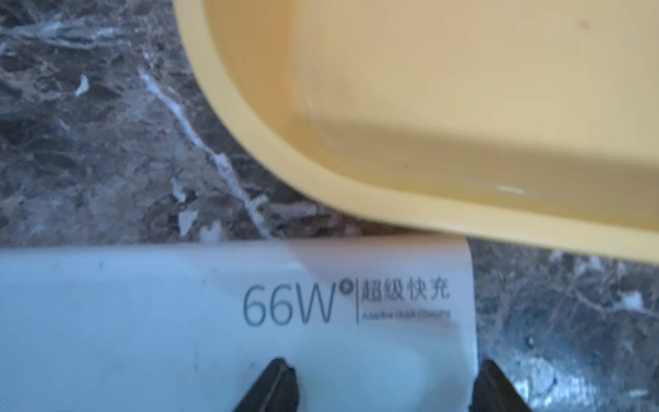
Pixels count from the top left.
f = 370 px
Which is more close to camera, the spot at pixel <281, 397> or the spot at pixel <119, 220>?

The spot at pixel <281, 397>

What depth would a depth sensor at the camera report for the spot at pixel <319, 90>, in mm?

132 mm

Quick one: depth of the spot at pixel <618, 361>, in mm?

123 mm

Now find how far the spot at pixel <281, 397> is from the spot at pixel <618, 361>. [mm]

120 mm

The spot at pixel <476, 256> is how far from the camera, in mm?

127 mm

camera to the spot at pixel <637, 30> distance pls
[mm]

120 mm

I want to know how far the spot at pixel <194, 146> is from the camera. [mm]

141 mm

